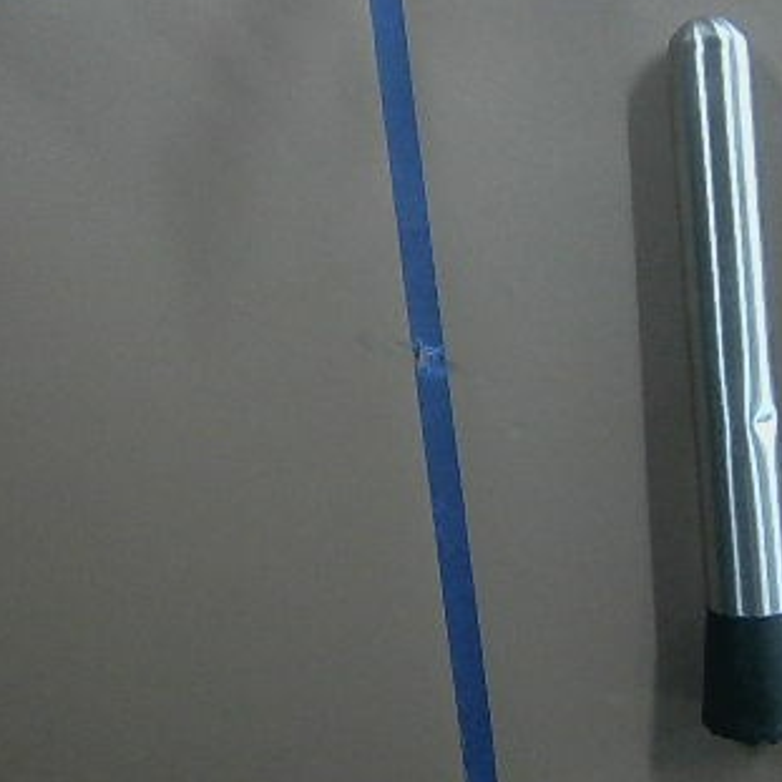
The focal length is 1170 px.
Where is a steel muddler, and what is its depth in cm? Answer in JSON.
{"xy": [735, 375], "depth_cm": 34.4}
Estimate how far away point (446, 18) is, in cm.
35.8
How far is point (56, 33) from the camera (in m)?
0.359
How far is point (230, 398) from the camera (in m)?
0.357
